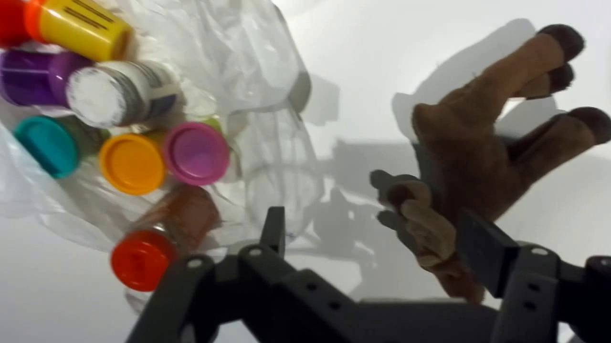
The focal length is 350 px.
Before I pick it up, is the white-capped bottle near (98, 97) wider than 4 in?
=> No
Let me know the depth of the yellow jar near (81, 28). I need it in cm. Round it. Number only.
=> 26
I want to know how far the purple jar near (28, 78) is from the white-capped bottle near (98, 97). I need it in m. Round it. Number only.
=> 0.10
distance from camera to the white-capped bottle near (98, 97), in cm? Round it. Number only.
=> 23
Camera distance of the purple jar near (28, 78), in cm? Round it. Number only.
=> 28
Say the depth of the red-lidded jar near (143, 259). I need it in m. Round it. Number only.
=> 0.25
